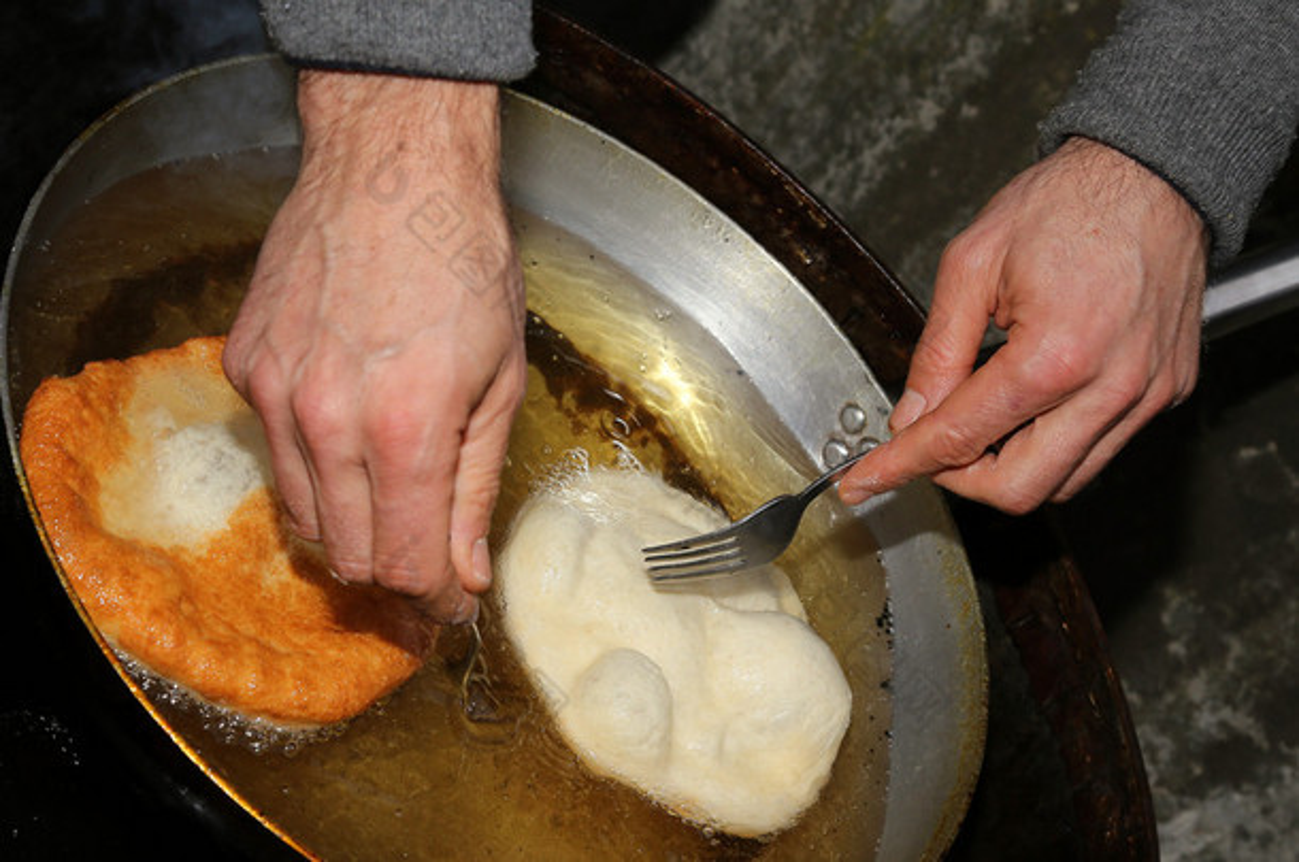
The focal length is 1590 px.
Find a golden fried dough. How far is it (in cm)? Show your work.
Location: (205, 543)
Edge pixels: (52, 382), (358, 709)
Size in the image = sqrt((358 - 52)**2 + (709 - 382)**2) = 448 px
Real size ~ 14.5 cm
Depth = focal length * real size / size in the image = 1590 * 14.5 / 448 = 51.5 cm
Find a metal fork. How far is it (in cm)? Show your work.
Location: (740, 537)
Edge pixels: (650, 579), (872, 448)
Size in the image = sqrt((872 - 650)**2 + (579 - 448)**2) = 258 px
Real size ~ 8.9 cm
Depth = focal length * real size / size in the image = 1590 * 8.9 / 258 = 54.8 cm
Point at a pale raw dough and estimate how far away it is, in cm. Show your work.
Location: (669, 658)
Edge pixels: (524, 509), (810, 803)
Size in the image = sqrt((810 - 524)**2 + (803 - 509)**2) = 410 px
Real size ~ 14.2 cm
Depth = focal length * real size / size in the image = 1590 * 14.2 / 410 = 55.1 cm
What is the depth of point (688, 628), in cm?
55.9
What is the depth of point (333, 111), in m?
0.472
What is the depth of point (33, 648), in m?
0.540
